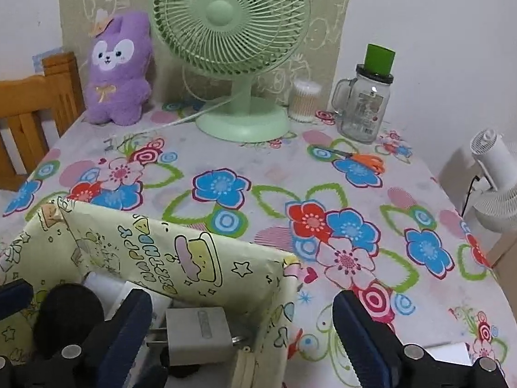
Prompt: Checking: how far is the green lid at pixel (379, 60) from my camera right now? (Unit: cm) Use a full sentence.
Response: The green lid at pixel (379, 60) is at a depth of 38.2 centimeters.

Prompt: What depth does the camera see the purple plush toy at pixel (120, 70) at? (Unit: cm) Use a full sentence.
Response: The distance between the lens and the purple plush toy at pixel (120, 70) is 41.6 centimeters.

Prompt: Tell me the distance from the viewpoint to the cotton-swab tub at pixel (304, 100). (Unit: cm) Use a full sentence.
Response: From where the picture was taken, the cotton-swab tub at pixel (304, 100) is about 49.7 centimeters away.

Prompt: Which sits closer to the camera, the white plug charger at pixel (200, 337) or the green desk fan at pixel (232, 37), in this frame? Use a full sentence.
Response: Of the two, the white plug charger at pixel (200, 337) and the green desk fan at pixel (232, 37), the one nearest the camera is the white plug charger.

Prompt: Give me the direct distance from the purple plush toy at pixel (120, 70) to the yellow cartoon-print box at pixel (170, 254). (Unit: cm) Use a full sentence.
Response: Going straight from the purple plush toy at pixel (120, 70) to the yellow cartoon-print box at pixel (170, 254) covers 40.0 centimeters.

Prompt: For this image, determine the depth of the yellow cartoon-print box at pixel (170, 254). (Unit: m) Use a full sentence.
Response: From the lens, the yellow cartoon-print box at pixel (170, 254) is about 0.188 meters away.

